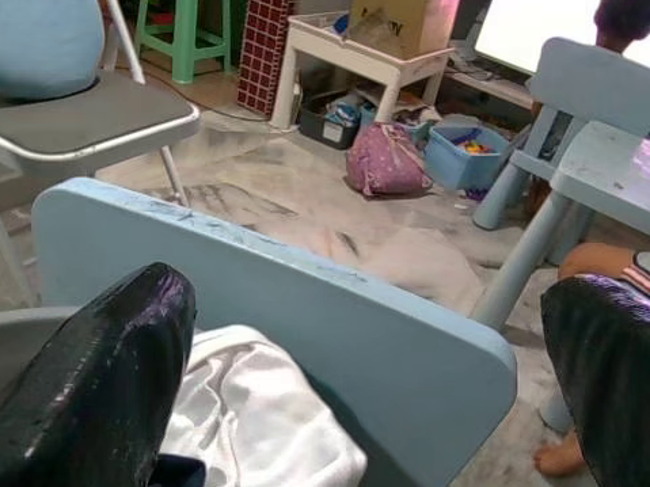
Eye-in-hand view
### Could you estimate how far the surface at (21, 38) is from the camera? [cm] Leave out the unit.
99.1

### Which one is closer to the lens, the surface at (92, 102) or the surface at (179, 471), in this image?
surface at (179, 471)

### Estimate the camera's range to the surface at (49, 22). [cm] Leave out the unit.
102.4

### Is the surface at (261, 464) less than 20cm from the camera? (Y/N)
N

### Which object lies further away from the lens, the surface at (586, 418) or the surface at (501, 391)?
surface at (501, 391)

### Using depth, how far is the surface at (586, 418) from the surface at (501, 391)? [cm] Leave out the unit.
30.3

